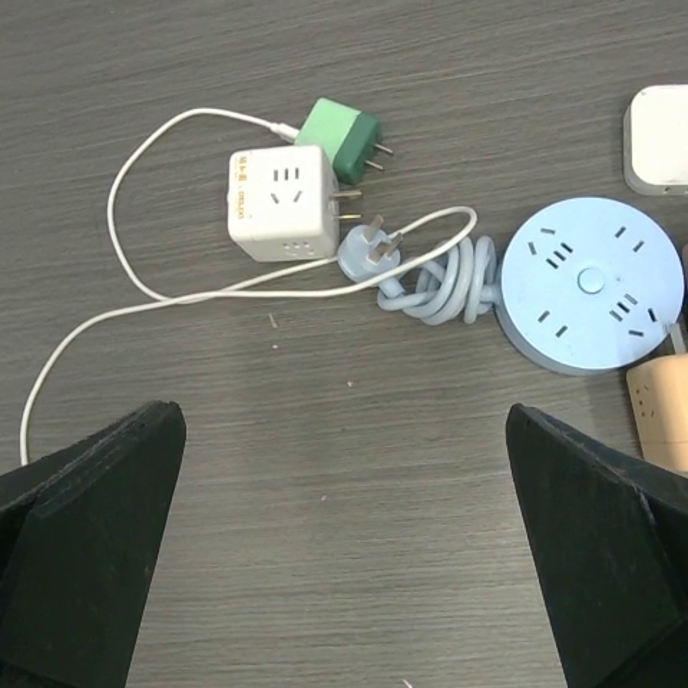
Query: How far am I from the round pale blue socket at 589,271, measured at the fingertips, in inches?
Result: 8.7 in
